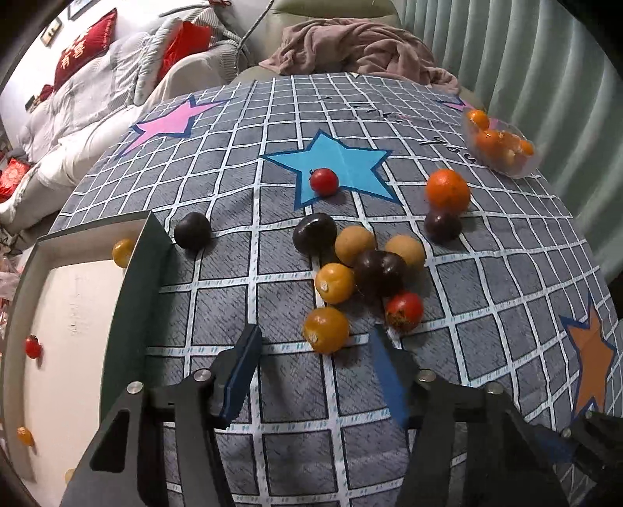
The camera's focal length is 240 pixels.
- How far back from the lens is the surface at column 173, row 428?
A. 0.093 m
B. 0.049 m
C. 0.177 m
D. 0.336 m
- A
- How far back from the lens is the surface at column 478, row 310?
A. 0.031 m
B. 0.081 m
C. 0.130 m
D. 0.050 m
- C
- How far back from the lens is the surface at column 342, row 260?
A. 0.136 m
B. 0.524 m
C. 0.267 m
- A
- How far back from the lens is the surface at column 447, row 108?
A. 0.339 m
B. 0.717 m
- A
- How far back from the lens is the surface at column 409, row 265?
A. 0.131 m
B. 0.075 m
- A
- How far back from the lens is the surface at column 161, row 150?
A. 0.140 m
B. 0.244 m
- B
